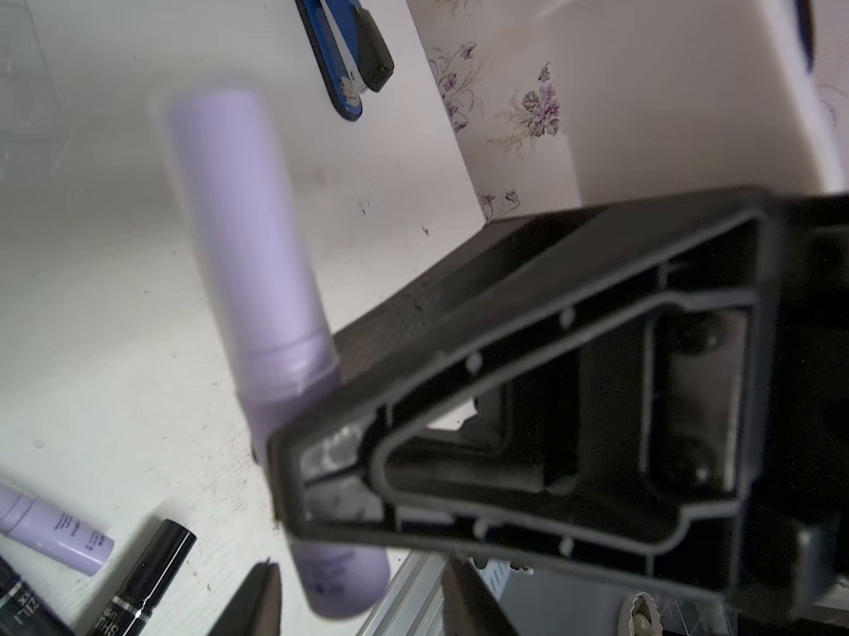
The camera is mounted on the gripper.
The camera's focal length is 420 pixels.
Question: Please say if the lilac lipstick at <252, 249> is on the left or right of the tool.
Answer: Left.

